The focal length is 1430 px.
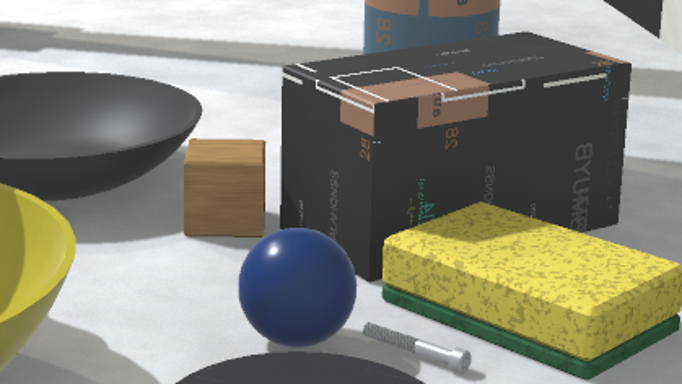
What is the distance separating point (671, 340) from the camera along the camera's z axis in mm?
500

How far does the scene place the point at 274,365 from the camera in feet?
1.29

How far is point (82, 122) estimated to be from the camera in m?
0.68

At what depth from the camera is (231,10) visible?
97.8cm

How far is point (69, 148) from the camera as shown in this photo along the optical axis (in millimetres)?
667

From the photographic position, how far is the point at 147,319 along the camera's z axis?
501 mm

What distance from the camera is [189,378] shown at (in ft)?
1.26

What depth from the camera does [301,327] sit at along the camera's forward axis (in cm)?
46.6

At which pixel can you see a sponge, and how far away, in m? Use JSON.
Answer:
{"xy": [534, 287], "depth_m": 0.477}
